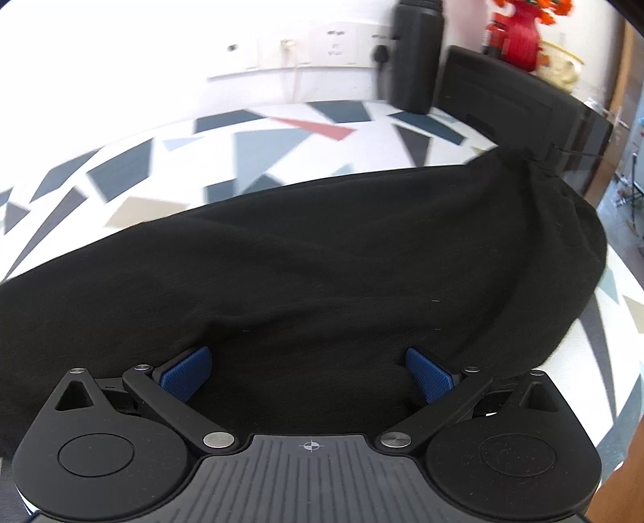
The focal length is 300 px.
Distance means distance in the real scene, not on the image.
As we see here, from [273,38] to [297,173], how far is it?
283 mm

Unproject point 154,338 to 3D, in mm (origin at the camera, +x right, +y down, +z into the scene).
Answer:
(-75, 28, 133)

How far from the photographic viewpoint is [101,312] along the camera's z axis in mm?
138

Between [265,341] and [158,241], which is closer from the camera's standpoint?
[265,341]

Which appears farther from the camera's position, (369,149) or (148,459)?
(369,149)

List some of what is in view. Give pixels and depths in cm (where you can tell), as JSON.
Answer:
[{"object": "wall sockets", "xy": [298, 48], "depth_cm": 37.4}, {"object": "black box", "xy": [523, 108], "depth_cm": 31.9}, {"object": "black bottle", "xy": [416, 56], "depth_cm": 35.9}, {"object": "red vase", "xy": [519, 36]}]

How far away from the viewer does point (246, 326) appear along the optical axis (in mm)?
138

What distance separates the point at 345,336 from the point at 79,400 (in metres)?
0.113

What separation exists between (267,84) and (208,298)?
0.416 m

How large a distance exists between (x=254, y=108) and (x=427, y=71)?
295mm

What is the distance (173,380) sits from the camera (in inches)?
3.62

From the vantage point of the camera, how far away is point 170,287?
14.9 cm

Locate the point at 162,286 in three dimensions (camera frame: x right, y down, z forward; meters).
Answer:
(-0.077, 0.003, 0.149)

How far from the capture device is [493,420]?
0.057 m

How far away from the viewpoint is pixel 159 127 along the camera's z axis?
39.6 cm

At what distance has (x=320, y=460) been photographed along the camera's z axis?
0.051 m

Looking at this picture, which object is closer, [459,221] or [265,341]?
[265,341]

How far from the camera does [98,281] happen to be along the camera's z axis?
0.149 m
